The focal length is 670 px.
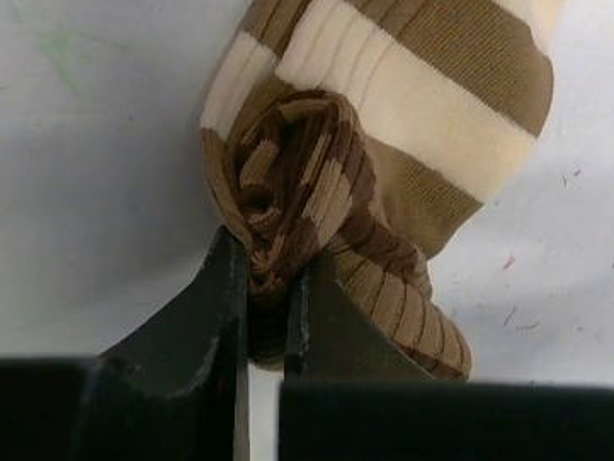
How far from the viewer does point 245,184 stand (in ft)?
0.477

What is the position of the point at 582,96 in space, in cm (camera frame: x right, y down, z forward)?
(9.4, -4.6, 22.3)

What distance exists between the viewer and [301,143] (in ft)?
0.485

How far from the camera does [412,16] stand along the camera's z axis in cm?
15.8

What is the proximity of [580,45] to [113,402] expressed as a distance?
210 mm

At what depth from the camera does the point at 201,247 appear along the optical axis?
16.9 centimetres

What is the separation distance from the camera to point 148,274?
16.5 centimetres

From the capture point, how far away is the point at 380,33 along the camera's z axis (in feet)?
0.516

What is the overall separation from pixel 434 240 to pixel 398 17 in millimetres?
67

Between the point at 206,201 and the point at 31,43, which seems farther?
the point at 206,201

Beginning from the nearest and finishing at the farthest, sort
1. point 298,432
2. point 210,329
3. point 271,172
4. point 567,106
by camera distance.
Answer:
point 298,432 < point 210,329 < point 271,172 < point 567,106

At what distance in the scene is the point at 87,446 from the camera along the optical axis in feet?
0.116

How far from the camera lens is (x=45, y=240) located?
146 mm

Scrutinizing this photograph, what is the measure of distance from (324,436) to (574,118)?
0.219 m

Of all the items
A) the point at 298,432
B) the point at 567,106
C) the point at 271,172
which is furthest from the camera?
the point at 567,106

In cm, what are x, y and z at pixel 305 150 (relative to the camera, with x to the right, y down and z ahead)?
(0.0, -1.8, 14.6)

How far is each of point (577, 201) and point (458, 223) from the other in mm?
82

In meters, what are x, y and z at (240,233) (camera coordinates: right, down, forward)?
(-0.013, 0.000, 0.136)

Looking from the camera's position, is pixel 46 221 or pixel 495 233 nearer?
pixel 46 221

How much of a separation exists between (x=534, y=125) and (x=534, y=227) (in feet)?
0.223

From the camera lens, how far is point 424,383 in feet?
0.114

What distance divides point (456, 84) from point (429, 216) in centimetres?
3.9

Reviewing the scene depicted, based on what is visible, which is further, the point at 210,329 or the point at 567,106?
the point at 567,106
